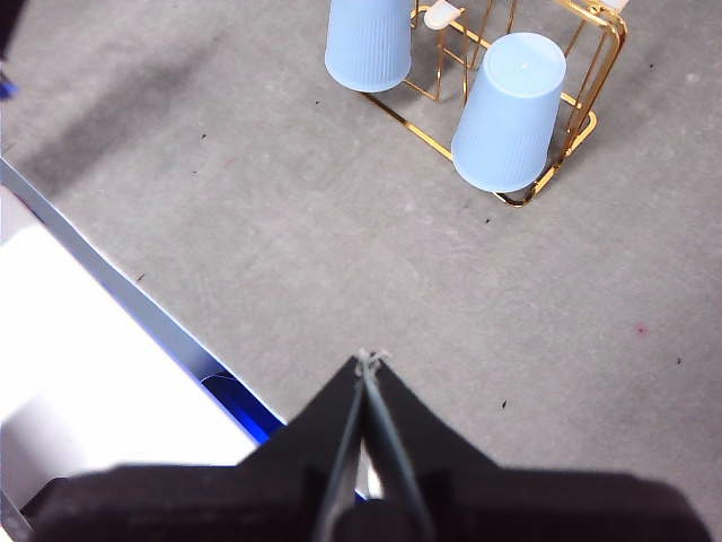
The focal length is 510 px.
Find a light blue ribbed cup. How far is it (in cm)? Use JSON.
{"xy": [500, 143], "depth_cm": 38.4}
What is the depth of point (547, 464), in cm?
40.5
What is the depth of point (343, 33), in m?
0.427
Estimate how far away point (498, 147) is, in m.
0.388
